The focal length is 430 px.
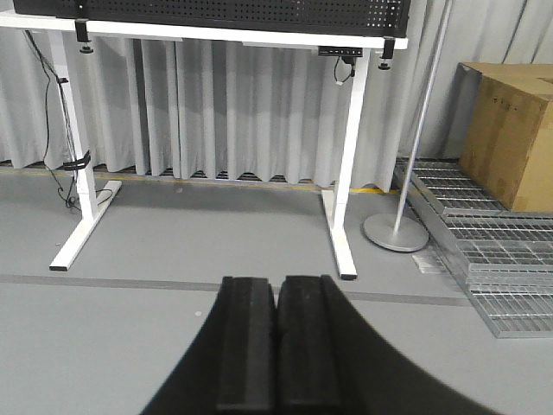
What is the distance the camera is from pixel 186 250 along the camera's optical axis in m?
1.704

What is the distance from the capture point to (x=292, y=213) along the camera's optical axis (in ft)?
6.630

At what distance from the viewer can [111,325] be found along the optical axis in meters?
1.330

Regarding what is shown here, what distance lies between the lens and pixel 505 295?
61.08 inches

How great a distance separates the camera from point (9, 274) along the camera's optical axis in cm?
151.3

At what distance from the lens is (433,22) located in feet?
6.314

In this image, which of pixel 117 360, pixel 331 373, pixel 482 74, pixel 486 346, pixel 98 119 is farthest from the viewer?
pixel 98 119

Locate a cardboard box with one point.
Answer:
(510, 138)

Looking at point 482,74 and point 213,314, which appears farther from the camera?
point 482,74

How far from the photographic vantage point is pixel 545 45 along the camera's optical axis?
2119 mm

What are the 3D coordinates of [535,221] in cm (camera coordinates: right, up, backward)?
(104.6, -11.5, -174.3)

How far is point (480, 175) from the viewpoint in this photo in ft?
6.287

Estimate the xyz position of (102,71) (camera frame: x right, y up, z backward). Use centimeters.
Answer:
(-80.1, 56.1, -197.7)

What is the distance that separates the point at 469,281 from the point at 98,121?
179.5 centimetres

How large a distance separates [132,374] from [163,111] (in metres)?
1.276

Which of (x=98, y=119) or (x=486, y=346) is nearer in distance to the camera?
(x=486, y=346)

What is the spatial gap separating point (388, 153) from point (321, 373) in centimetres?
214.3

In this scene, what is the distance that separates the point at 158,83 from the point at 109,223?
2.246 feet
